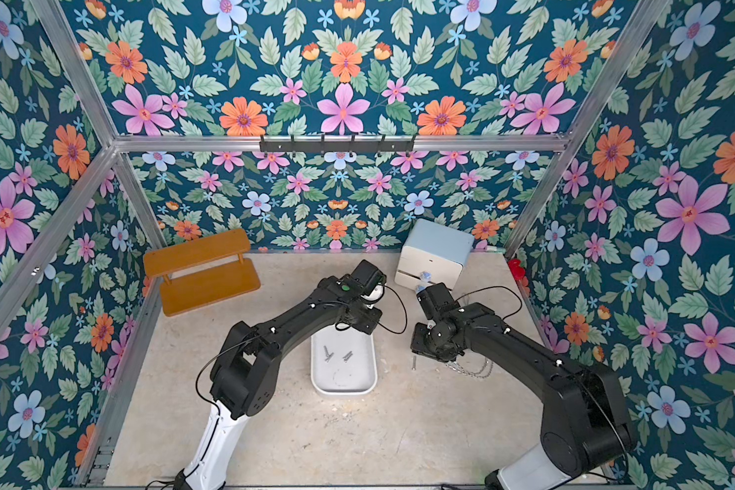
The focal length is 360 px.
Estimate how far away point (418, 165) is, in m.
1.022
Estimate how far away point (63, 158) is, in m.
0.805
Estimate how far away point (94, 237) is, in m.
0.919
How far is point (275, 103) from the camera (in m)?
0.885
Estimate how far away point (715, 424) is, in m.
0.627
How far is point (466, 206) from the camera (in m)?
1.134
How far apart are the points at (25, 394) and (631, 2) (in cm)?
143.6
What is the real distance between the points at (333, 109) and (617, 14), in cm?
60.9
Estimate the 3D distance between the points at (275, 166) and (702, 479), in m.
1.122
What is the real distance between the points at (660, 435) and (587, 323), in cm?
28.3
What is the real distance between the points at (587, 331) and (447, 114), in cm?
65.5
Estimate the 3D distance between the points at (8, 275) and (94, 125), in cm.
44.2
